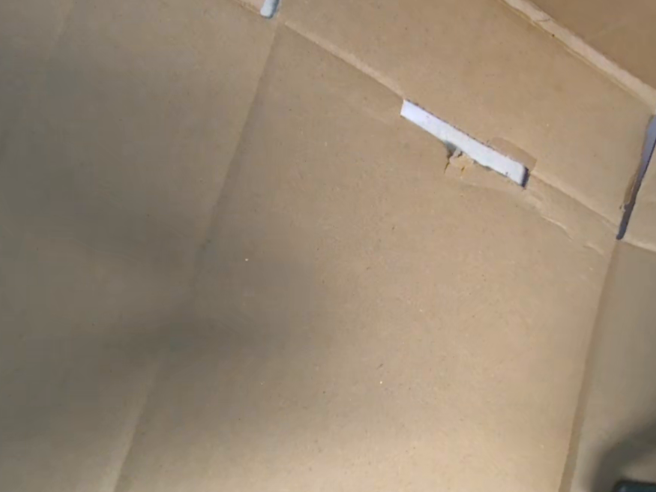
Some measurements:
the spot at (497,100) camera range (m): 0.204
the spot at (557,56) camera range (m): 0.218
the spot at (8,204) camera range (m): 0.146
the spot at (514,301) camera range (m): 0.192
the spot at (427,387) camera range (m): 0.175
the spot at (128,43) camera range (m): 0.164
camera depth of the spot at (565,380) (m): 0.194
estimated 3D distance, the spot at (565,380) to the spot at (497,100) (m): 0.109
